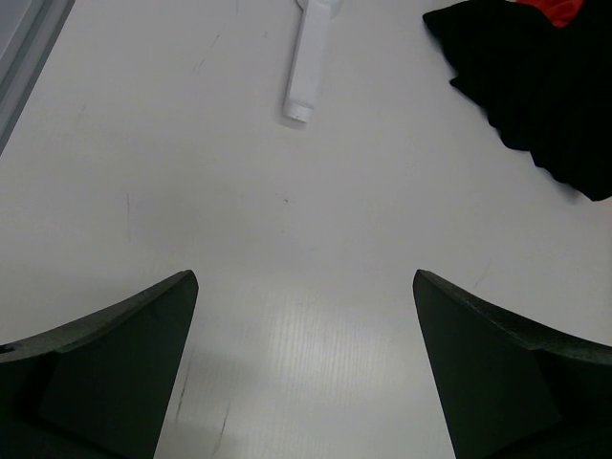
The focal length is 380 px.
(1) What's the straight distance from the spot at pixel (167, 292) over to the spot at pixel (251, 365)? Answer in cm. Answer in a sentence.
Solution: It's about 24.3 cm.
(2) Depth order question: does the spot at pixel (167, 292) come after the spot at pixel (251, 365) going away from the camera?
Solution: no
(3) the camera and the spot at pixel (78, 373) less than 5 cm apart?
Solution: no
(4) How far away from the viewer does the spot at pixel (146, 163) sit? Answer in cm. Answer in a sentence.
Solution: It's 36.1 cm away.
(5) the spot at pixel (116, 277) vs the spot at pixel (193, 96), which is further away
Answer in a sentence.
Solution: The spot at pixel (193, 96) is further away.
